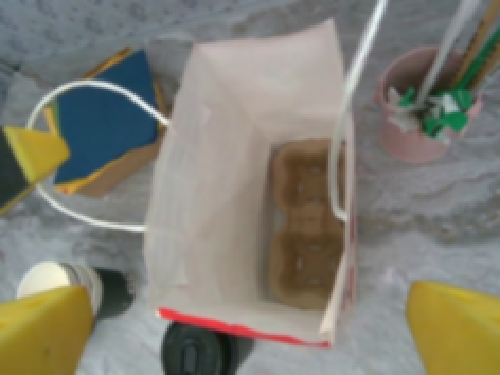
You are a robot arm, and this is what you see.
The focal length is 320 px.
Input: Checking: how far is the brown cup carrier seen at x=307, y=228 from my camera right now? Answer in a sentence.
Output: I'd estimate 420 mm.
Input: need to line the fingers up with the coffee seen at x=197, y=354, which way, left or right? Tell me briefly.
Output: Left, judging by the image.
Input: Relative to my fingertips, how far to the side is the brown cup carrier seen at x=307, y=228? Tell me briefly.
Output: 80 mm right, approximately.
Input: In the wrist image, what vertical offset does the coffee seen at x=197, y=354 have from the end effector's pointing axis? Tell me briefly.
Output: A correction of 232 mm down.
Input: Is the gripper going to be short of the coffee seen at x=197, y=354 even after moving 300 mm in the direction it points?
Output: No.
